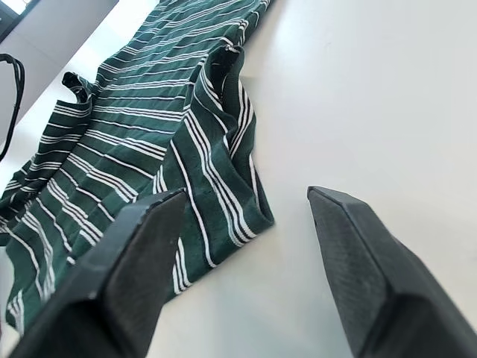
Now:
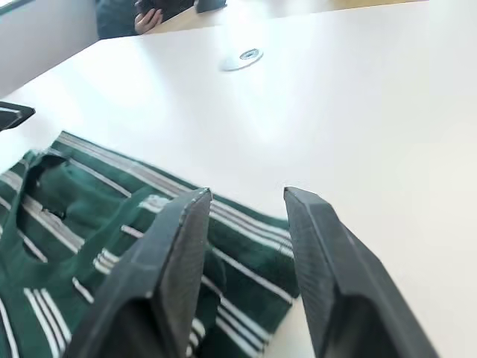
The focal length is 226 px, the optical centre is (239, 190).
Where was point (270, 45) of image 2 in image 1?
out of view
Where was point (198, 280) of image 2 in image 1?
on the gripper
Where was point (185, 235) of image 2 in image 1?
on the gripper
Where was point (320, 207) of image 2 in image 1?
on the gripper
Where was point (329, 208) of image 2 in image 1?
on the gripper
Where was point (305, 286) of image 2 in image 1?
on the gripper
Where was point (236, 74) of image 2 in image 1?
out of view
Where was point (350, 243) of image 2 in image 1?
on the gripper
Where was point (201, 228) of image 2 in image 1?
on the gripper
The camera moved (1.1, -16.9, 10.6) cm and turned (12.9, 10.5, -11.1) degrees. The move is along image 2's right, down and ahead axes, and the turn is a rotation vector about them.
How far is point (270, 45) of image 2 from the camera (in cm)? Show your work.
Match in image 1: out of view, so can't triangulate
Depth by eye: about 30.7 cm
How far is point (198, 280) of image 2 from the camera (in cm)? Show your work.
Match in image 1: it moves with the camera, so can't triangulate
Depth by eye: about 7.7 cm
